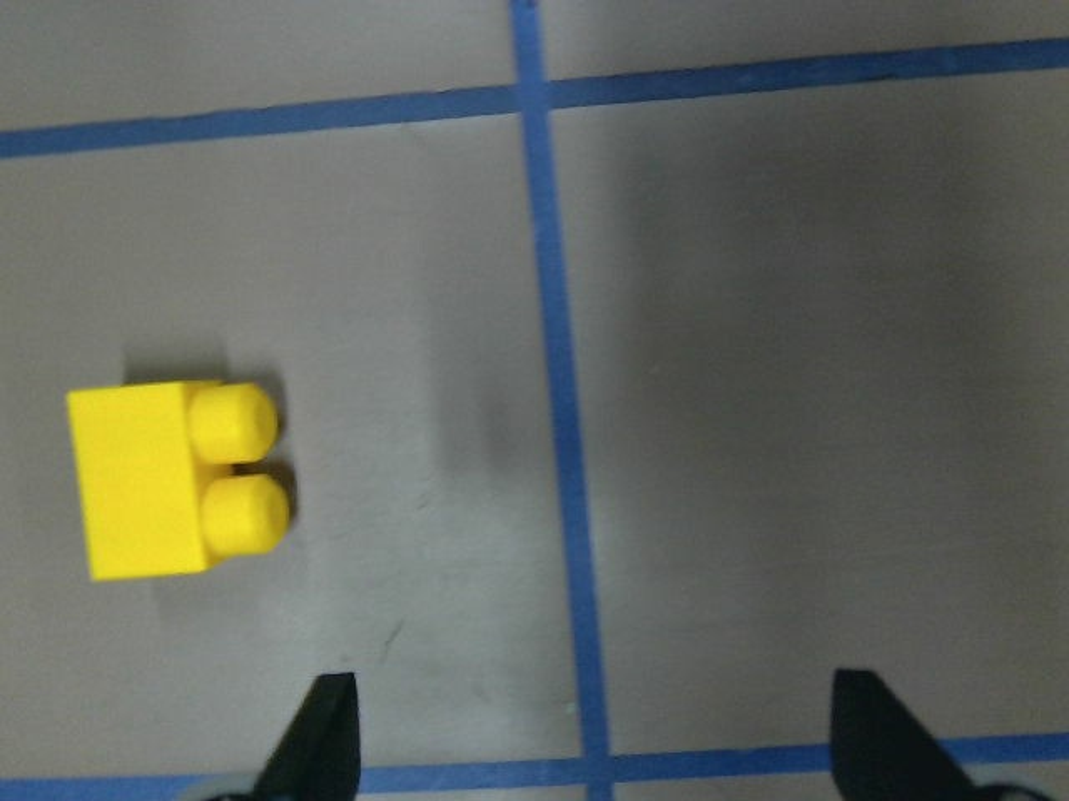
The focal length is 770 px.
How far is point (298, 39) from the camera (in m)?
0.268
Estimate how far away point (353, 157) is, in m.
0.269
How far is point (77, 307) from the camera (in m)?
0.274
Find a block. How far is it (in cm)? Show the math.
Pixel: (169, 509)
Endpoints: (168, 383), (193, 571)
Size in pixels = sqrt((193 - 168)^2 + (571 - 383)^2) = 190 px
True size ≈ 6.0 cm
Depth = focal length * true size / size in pixels = 770 * 6.0 / 190 = 24.3 cm
